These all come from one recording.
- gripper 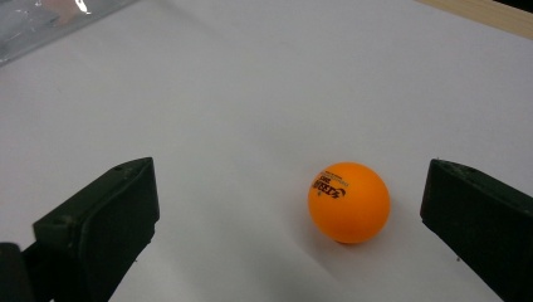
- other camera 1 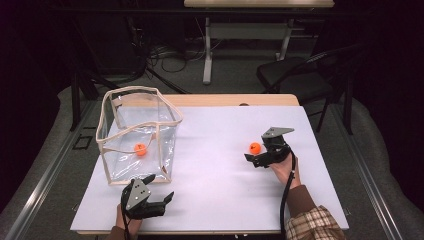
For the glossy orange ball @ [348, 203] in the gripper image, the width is four centimetres.
